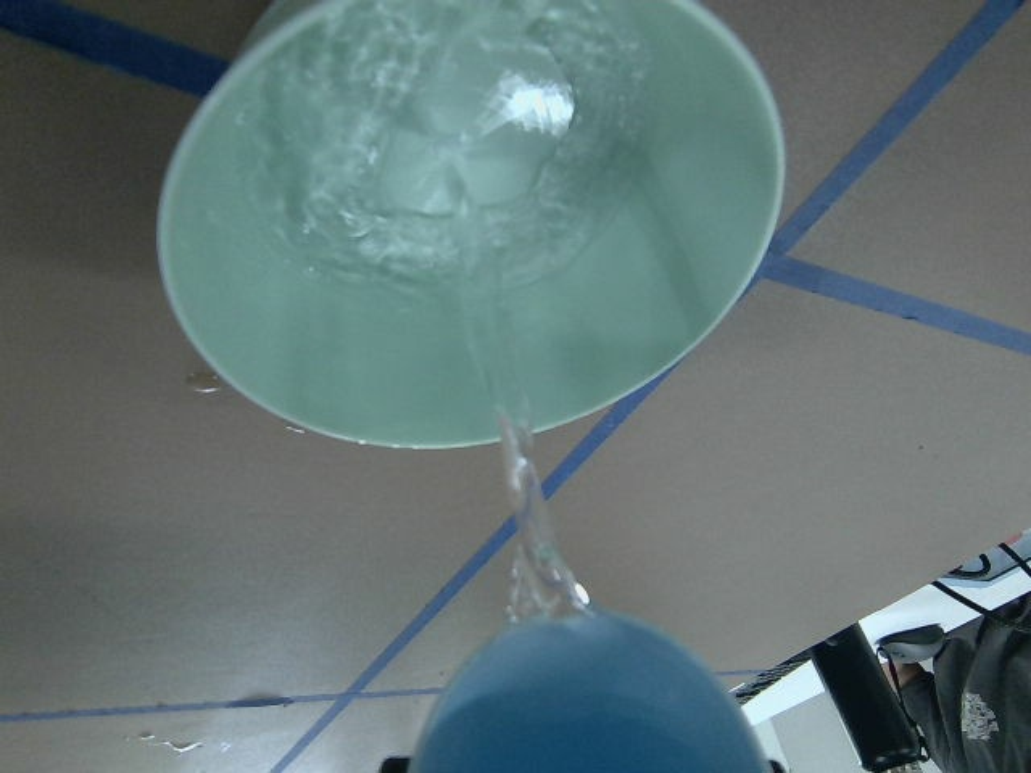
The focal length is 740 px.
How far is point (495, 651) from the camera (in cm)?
15.8
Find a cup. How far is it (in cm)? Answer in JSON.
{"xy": [603, 132], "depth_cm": 17.3}
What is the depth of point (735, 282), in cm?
16.6
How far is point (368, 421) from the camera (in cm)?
17.8
